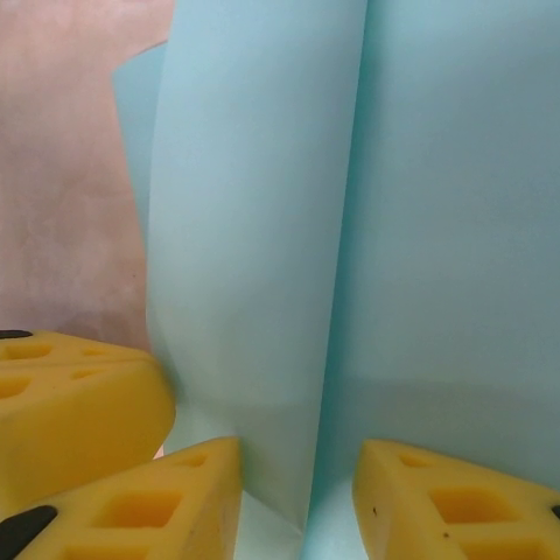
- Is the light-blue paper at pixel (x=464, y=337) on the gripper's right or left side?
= right
